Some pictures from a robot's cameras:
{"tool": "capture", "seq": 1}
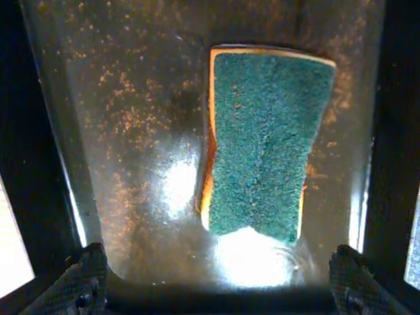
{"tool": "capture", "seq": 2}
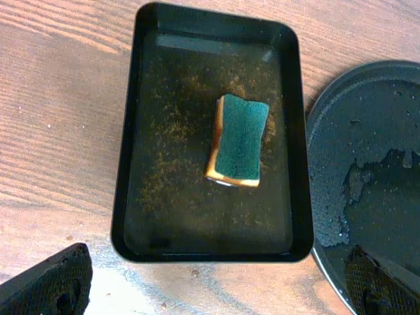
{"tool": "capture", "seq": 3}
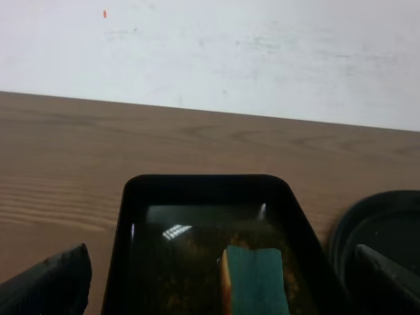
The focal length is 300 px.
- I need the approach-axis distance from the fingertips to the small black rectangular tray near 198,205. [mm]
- 222 millimetres
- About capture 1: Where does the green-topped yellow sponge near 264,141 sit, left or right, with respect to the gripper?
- Right
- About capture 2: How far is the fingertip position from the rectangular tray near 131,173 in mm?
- 219 millimetres
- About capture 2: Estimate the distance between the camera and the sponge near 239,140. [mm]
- 301 millimetres
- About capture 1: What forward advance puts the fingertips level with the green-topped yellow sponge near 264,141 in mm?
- 49 millimetres
